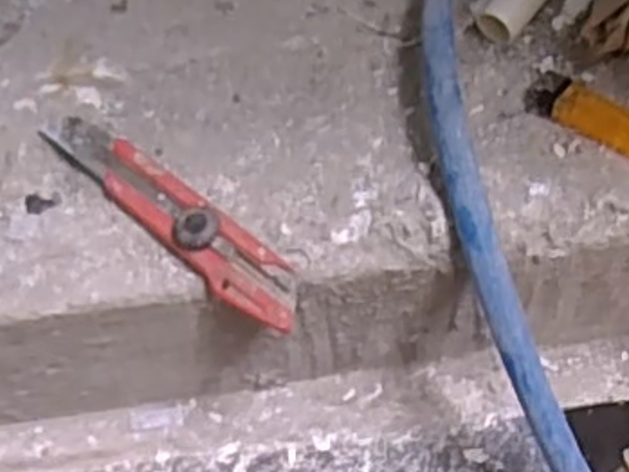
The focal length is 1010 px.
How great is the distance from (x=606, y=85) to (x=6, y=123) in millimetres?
325

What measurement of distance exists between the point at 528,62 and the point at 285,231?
0.175m

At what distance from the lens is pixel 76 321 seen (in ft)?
1.767

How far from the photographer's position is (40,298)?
21.01 inches

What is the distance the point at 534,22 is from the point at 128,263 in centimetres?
26.9

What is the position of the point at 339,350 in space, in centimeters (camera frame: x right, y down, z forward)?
(1.6, 6.5, 59.2)

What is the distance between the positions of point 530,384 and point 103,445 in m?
0.260

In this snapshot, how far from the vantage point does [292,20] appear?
1.967ft

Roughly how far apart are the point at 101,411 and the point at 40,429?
0.113 ft

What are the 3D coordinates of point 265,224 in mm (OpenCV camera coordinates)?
(-23, -7, 537)

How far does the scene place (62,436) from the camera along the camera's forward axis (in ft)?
2.054

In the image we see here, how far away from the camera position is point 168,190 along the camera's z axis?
539 mm

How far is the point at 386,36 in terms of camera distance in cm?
59.5

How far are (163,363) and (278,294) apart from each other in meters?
0.104

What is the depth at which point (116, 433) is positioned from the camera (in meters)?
0.626

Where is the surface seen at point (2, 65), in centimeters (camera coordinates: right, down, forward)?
(-16.7, -9.5, 58.9)

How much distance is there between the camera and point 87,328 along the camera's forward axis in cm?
54.4

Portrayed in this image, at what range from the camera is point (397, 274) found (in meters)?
0.529
